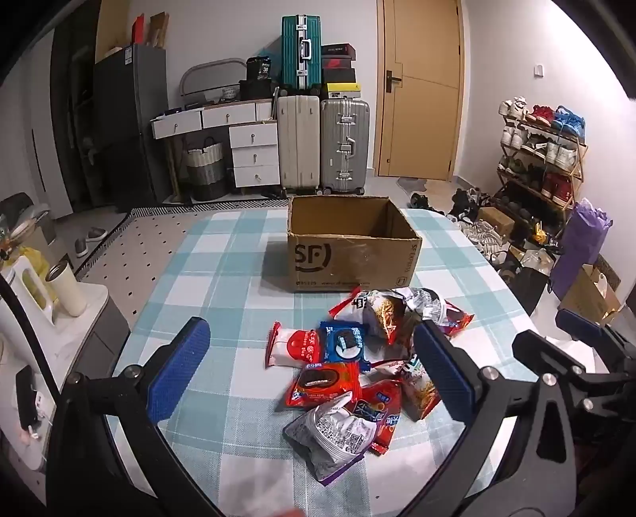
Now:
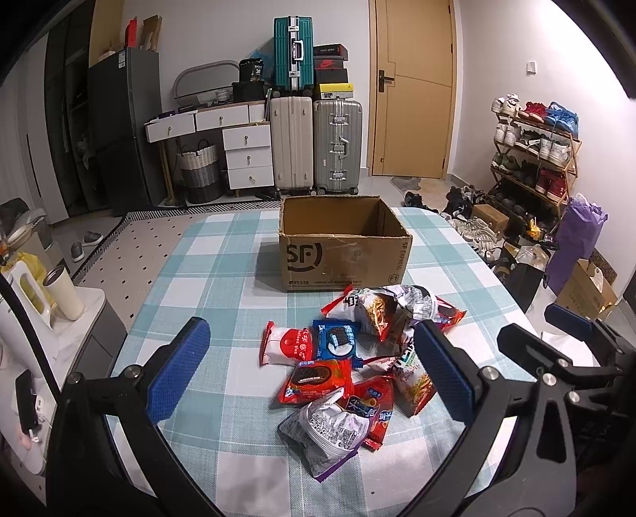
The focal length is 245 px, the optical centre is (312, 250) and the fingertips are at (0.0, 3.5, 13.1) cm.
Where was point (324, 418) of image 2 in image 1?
[332, 422]
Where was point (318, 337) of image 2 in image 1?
[326, 339]
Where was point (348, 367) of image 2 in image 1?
[355, 370]
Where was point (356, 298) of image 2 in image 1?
[365, 300]
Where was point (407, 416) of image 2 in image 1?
[413, 421]
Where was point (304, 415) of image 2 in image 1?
[311, 419]
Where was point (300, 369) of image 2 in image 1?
[307, 372]
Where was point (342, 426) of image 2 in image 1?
[349, 431]
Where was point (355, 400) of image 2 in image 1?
[363, 404]
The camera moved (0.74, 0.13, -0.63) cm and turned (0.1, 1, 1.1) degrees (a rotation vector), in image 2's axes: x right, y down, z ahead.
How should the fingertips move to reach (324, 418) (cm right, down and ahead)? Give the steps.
Match in image 1: (332, 422)
Lens distortion: too large to triangulate
Depth by eye ≈ 21.6 cm
Right of the camera ≈ 1.4 cm
Down from the camera ≈ 17.9 cm
From the fingertips = (right, down, depth) - fingertips = (1.4, 17.9, 21.6) - (0.0, 3.5, 13.1) = (1.4, 14.4, 8.5) cm
Would closing now pinch that exact spot? no
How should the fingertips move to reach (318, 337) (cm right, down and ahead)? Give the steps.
Match in image 1: (326, 339)
Lens distortion: small
Without the rotation = (326, 339) rotated by (-0.1, -1, -1.1) degrees = (323, 339)
Shift in x = 323 - 318 = 5 px, too small to triangulate
Depth by eye ≈ 34.2 cm
Right of the camera ≈ 1.0 cm
Down from the camera ≈ 12.7 cm
From the fingertips = (right, down, depth) - fingertips = (1.0, 12.7, 34.2) - (0.0, 3.5, 13.1) = (1.0, 9.2, 21.1) cm
Would closing now pinch that exact spot? no
